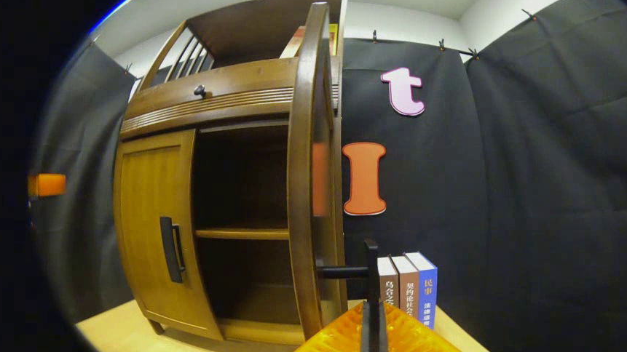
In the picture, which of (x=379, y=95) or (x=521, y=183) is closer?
(x=521, y=183)

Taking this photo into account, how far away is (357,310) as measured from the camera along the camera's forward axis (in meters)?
0.113

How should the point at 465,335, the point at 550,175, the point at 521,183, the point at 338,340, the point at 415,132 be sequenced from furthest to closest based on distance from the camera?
the point at 415,132 > the point at 521,183 > the point at 550,175 > the point at 465,335 > the point at 338,340

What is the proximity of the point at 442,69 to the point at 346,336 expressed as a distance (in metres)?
1.391

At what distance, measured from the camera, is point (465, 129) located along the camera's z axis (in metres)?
0.942

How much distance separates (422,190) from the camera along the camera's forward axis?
0.923 metres

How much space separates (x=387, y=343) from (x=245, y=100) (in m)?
0.466

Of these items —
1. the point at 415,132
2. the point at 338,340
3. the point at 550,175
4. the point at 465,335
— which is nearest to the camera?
the point at 338,340

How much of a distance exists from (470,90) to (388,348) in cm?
136.2

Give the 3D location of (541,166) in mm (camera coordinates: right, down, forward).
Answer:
(843, -69, 567)

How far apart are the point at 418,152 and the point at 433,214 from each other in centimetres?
32.5

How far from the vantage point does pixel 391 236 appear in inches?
35.94

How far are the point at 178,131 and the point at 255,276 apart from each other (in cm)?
64.9

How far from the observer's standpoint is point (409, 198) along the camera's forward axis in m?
0.925

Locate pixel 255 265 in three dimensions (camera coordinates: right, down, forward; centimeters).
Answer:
(-23.5, 37.3, 80.7)

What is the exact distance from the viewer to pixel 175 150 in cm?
43.0

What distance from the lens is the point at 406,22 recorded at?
70.67 inches

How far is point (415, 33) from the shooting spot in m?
1.767

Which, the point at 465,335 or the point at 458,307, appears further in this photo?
the point at 458,307

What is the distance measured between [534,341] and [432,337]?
102.4 centimetres

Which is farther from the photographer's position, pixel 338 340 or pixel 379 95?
pixel 379 95

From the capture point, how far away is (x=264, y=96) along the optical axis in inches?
16.76

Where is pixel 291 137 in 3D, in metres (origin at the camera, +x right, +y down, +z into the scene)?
(-0.015, -0.028, 0.152)
